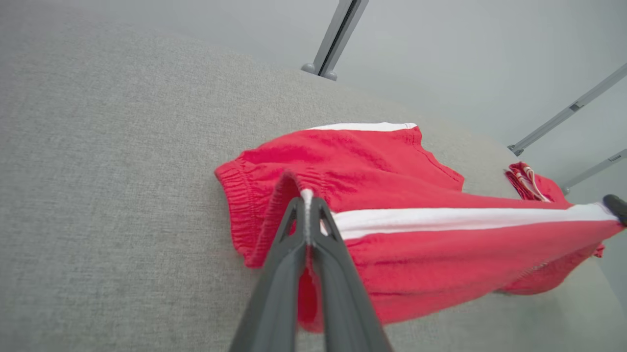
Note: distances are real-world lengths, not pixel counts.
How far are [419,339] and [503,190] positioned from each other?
1.149ft

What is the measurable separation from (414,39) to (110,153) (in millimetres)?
784

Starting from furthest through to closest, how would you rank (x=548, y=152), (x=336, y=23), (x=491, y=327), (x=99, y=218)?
1. (x=548, y=152)
2. (x=336, y=23)
3. (x=491, y=327)
4. (x=99, y=218)

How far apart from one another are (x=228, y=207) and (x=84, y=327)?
4.33 inches

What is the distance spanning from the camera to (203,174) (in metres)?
0.20

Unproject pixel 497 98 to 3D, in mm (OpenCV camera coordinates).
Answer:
(699, -334, 892)

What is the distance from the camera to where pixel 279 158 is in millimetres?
229

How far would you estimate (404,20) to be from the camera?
2.105 ft

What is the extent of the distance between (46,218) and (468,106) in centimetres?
112.7

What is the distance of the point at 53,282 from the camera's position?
0.13m

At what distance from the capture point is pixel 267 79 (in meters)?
0.33

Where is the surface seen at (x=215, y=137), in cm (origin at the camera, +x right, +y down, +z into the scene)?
(-9.5, -4.7, 23.1)

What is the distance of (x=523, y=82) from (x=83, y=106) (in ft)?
3.90

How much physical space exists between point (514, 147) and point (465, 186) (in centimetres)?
106.2

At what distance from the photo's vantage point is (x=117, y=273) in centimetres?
14.4

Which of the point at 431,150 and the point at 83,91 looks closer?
the point at 83,91

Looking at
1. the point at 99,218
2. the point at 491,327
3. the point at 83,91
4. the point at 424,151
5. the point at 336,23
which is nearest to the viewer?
the point at 99,218

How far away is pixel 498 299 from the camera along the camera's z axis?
0.27m

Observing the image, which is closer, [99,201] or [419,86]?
[99,201]

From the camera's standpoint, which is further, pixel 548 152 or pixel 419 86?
pixel 548 152

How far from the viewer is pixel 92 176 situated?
168 millimetres

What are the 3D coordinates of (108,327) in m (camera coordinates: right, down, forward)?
(-0.116, 0.080, 0.130)

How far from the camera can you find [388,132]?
0.35 m
